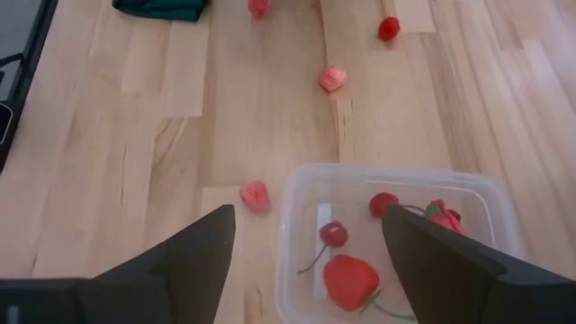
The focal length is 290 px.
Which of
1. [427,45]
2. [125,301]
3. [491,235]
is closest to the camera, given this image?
[125,301]

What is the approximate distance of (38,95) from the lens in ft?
1.04

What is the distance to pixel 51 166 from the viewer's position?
11.29 inches

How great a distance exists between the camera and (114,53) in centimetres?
33.8

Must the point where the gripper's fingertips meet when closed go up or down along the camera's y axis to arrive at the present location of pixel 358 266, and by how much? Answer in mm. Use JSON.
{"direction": "down", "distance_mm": 61}

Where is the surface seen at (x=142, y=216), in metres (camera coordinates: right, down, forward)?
(-0.132, 0.048, 0.268)

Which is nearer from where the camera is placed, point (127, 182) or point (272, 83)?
point (127, 182)

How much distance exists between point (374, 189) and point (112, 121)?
27.6 centimetres

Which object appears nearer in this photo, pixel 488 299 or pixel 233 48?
pixel 488 299

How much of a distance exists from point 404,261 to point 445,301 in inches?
0.75

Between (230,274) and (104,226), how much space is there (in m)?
0.12

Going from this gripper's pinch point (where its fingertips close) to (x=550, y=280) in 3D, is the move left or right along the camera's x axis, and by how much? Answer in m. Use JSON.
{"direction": "right", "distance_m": 0.039}

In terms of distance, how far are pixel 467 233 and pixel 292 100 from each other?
211 mm

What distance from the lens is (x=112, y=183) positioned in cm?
28.0

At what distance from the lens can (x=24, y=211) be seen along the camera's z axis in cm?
27.0

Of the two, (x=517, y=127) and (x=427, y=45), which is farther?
(x=427, y=45)

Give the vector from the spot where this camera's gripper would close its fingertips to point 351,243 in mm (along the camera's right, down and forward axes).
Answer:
(47, 52, 149)

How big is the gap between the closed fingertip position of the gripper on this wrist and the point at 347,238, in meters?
0.16

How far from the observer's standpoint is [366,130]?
0.30m

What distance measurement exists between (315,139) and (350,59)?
0.11 meters

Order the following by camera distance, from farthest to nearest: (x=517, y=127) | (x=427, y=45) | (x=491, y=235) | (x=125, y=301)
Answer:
(x=427, y=45) > (x=517, y=127) > (x=491, y=235) > (x=125, y=301)

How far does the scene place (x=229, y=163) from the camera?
28.6 cm

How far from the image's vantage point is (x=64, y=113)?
1.013 feet

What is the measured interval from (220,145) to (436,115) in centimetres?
22.6

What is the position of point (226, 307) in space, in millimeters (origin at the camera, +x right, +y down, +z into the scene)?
(-49, 118, 240)

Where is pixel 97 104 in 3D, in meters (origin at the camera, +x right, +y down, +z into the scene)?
(-0.203, -0.064, 0.312)

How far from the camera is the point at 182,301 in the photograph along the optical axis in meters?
0.06
